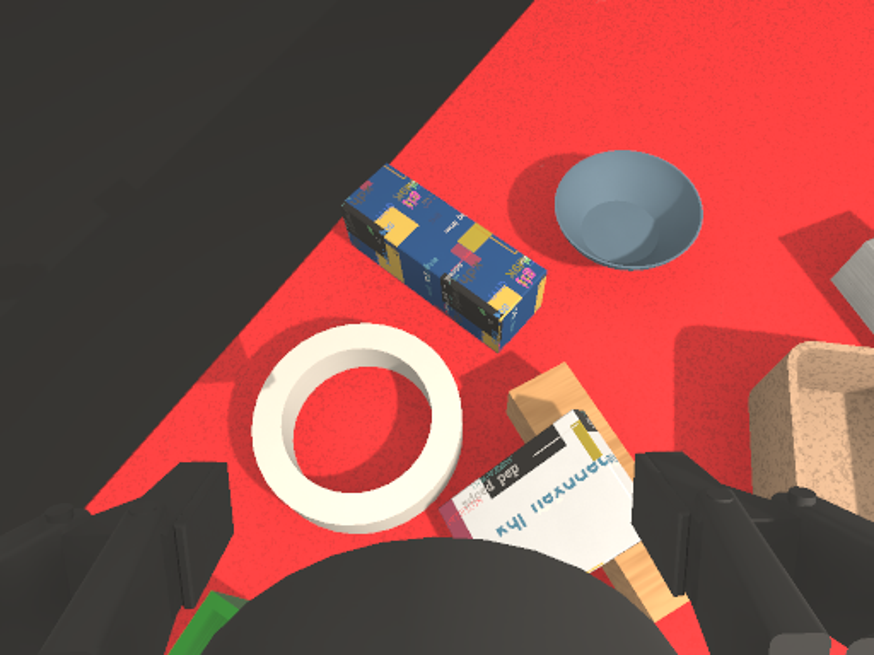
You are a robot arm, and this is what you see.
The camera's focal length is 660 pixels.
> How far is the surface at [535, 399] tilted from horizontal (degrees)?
~0 degrees
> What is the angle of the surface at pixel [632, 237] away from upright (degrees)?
~90 degrees
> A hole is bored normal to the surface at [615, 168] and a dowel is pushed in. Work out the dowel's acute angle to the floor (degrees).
~33 degrees
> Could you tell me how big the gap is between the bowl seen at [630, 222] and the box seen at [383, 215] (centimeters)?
~2.6 centimeters
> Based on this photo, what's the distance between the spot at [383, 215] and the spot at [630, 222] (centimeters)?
~14.8 centimeters
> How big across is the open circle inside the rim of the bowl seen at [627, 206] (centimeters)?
~7.9 centimeters
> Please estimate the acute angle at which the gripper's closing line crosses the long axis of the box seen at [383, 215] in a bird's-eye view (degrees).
~43 degrees
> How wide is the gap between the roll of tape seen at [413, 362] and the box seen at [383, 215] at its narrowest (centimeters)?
~2.8 centimeters
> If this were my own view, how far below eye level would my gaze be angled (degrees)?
~63 degrees
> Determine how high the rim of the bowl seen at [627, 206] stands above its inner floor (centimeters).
~2.4 centimeters
